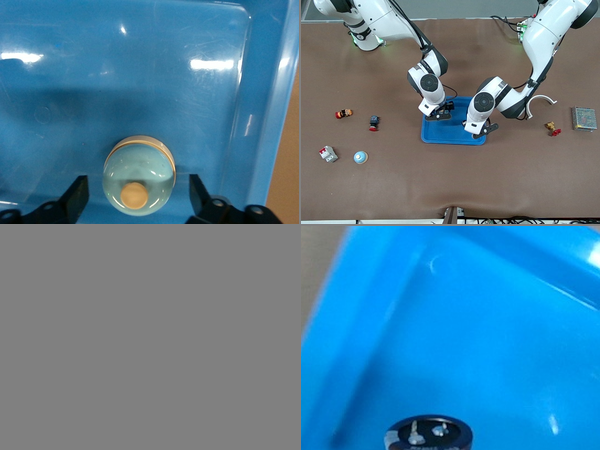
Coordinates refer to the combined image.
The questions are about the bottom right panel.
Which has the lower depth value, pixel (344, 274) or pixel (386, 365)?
pixel (344, 274)
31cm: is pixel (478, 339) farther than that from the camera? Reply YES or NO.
NO
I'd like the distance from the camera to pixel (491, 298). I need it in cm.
18.8
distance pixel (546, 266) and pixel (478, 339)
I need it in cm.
4.4
